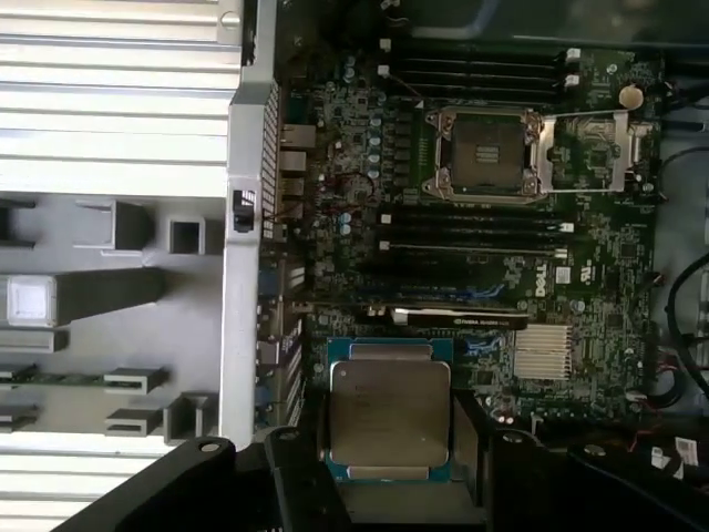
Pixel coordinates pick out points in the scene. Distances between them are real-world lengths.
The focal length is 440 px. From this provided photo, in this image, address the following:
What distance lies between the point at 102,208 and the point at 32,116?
0.11m

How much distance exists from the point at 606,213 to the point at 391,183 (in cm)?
18.0

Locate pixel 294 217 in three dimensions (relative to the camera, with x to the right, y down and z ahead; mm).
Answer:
(-48, -42, 341)

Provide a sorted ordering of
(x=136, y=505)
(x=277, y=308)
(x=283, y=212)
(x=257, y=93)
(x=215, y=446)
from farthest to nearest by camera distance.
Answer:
(x=283, y=212) > (x=277, y=308) > (x=257, y=93) > (x=215, y=446) > (x=136, y=505)

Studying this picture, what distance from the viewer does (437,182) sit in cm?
35.1

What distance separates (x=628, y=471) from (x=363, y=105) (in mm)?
317

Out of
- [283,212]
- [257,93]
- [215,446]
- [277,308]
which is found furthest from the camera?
[283,212]

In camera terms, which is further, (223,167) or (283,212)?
(223,167)

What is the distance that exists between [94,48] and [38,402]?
31.1 centimetres

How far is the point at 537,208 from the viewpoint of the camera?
356 mm

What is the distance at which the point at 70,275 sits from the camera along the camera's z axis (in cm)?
25.3

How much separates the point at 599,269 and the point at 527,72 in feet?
0.56

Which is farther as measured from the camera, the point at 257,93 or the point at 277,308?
the point at 277,308

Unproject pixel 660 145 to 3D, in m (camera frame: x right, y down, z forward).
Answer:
(0.262, -0.108, 0.372)

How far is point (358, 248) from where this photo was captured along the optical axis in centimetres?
35.7

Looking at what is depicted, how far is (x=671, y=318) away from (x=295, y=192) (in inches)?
12.82

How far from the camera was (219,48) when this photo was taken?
37.1 cm

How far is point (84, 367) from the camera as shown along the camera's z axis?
0.38 m

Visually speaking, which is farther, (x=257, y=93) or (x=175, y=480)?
(x=257, y=93)

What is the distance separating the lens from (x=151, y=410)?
373 mm

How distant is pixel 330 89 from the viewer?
0.35 m

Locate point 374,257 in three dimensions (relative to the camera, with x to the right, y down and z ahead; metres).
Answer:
(0.016, -0.011, 0.356)

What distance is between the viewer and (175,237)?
339mm
